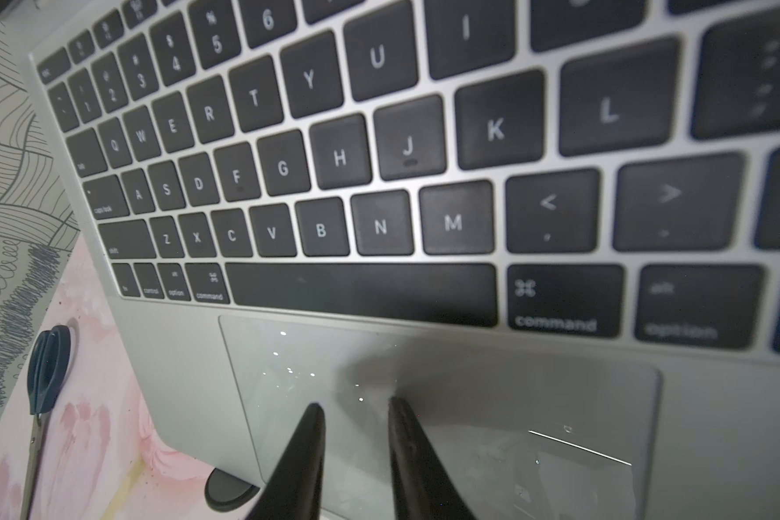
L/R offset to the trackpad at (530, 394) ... Right: 46 millimeters
